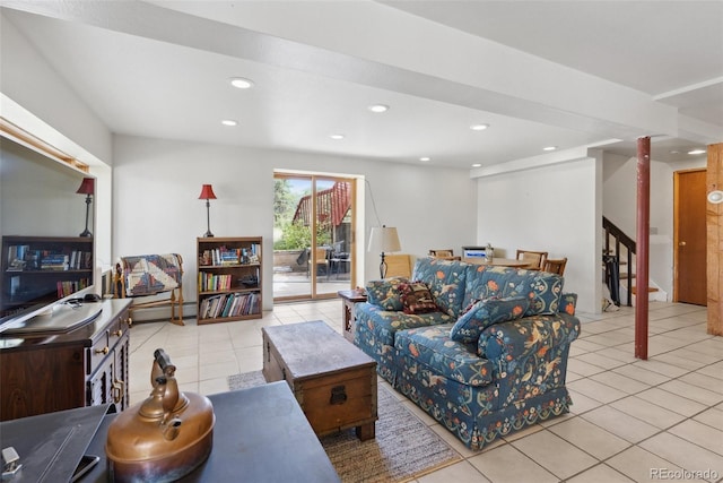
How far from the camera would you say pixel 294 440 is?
99 cm

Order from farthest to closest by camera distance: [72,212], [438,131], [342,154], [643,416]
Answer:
[342,154] > [438,131] > [643,416] > [72,212]

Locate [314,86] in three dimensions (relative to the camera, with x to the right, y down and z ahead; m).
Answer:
(-0.39, -1.29, 2.88)

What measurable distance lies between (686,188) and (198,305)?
7881 millimetres

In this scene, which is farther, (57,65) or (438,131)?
(438,131)

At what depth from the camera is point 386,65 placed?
1.85 meters

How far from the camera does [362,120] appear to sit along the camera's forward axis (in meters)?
3.77

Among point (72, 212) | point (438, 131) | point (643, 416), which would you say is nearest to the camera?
point (72, 212)

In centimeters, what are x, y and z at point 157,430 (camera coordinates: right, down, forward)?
(-48, 44, 81)

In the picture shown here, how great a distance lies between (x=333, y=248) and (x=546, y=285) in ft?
14.1

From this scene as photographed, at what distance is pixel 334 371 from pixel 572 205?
4958mm

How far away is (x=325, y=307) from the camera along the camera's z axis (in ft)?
18.3

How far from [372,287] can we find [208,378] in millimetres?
1601

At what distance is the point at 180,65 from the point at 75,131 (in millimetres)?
1368

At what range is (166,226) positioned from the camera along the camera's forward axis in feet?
15.3

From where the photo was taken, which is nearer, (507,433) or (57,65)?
(507,433)

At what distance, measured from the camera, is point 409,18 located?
190 centimetres

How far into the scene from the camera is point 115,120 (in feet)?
12.6

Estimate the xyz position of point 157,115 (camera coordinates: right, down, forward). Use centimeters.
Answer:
(-216, -133, 367)

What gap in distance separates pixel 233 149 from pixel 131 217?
1606 millimetres

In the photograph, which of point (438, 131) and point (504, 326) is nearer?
point (504, 326)

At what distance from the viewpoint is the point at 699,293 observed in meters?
5.62

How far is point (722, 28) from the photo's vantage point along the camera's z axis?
2.06 meters
